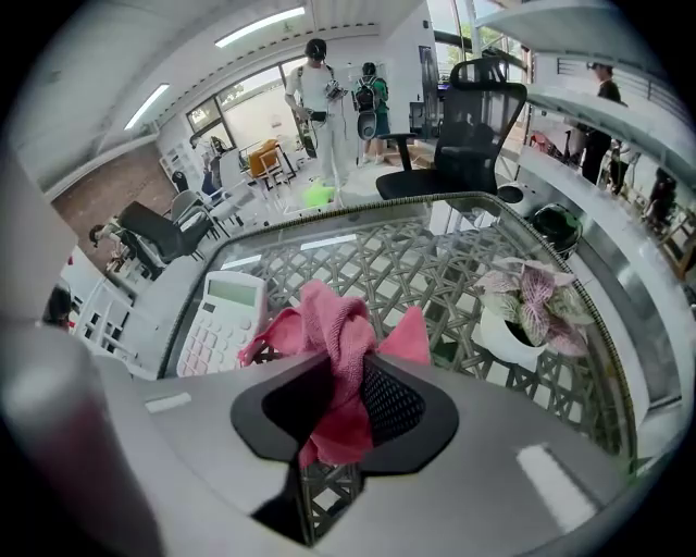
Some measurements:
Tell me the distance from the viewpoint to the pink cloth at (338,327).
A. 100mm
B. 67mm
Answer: A
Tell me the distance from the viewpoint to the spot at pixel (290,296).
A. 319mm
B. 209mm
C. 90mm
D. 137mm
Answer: B
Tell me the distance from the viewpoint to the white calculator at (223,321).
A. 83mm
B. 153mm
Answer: B
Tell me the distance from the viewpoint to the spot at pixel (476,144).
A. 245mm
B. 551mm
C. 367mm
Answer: B
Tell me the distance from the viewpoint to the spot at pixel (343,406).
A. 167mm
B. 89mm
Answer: B
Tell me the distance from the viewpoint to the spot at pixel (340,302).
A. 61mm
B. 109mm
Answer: B
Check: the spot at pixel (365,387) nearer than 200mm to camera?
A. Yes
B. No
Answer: A
